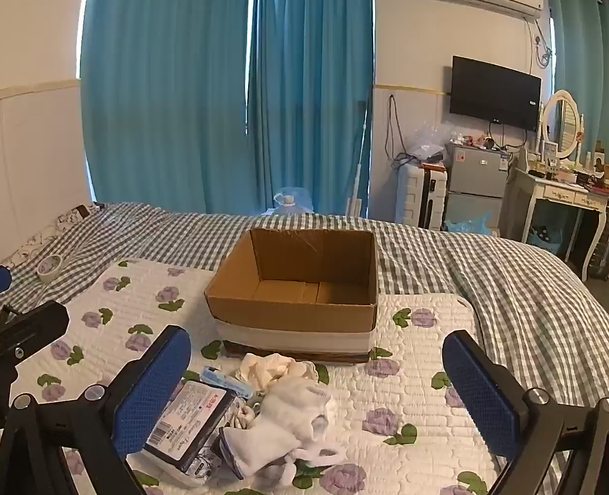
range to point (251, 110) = 2180 mm
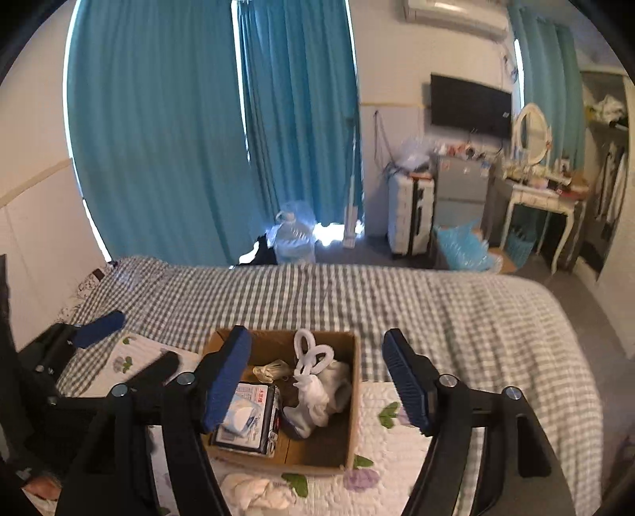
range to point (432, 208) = 1515 mm
